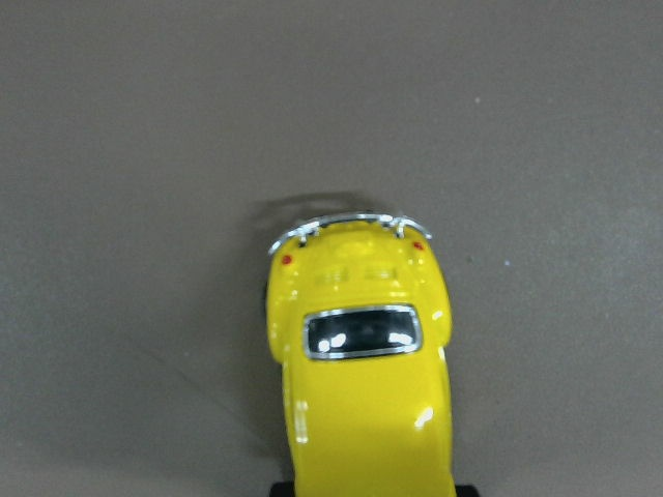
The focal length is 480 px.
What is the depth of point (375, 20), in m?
0.119
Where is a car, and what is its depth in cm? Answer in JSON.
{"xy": [357, 297], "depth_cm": 10.8}
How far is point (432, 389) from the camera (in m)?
0.105
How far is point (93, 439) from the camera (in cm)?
14.8
